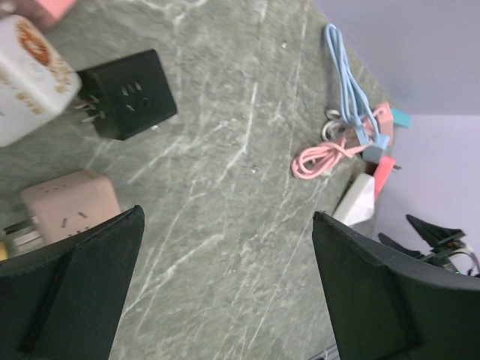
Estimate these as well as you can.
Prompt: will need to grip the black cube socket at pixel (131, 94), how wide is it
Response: 0.078m

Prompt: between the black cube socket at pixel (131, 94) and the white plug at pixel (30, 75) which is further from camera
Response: the black cube socket

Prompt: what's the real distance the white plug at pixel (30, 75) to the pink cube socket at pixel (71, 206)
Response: 0.094m

